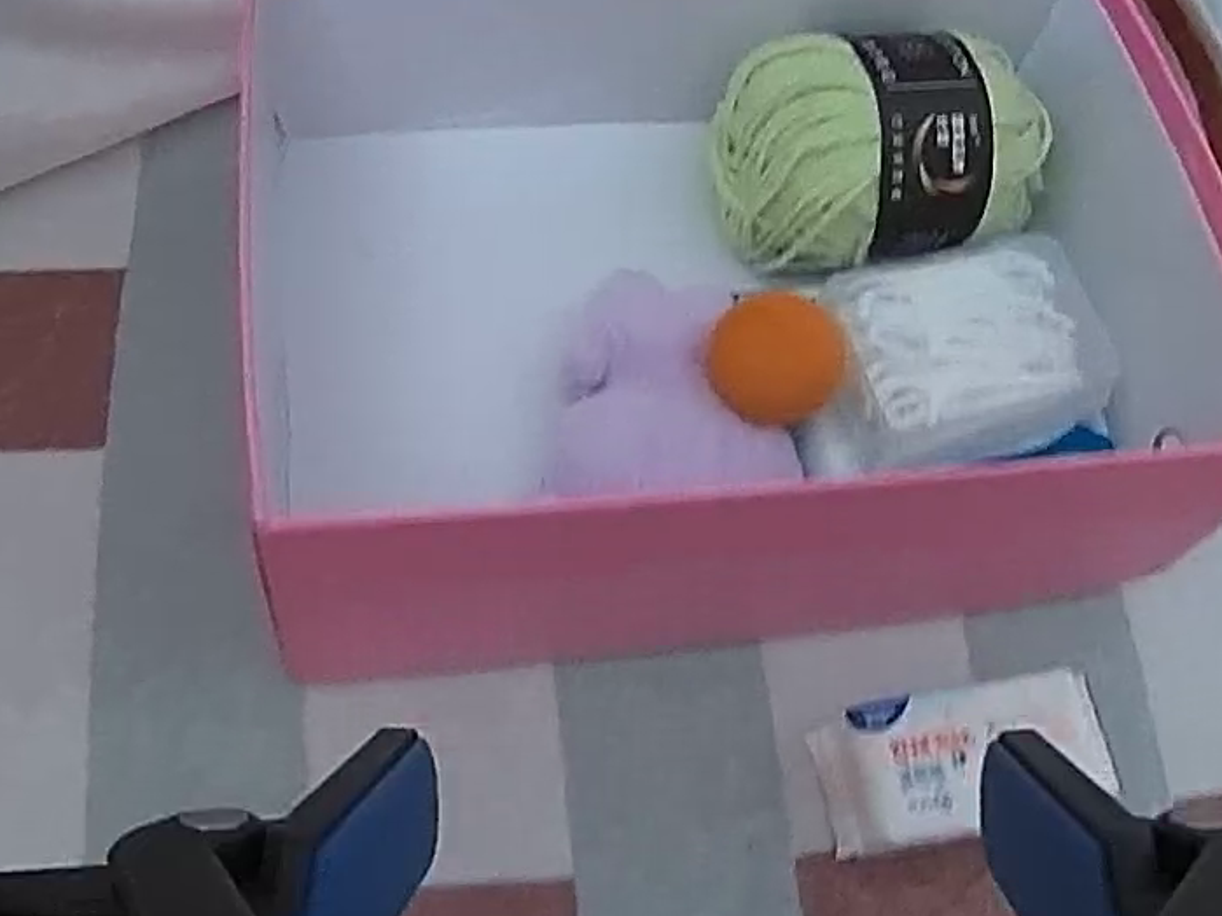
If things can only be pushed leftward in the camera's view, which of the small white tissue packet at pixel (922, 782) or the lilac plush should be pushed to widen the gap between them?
the lilac plush
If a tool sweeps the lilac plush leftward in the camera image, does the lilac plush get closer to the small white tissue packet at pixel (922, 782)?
no
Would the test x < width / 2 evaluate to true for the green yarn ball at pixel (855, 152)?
no
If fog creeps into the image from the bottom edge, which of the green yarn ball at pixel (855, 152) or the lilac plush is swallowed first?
the lilac plush
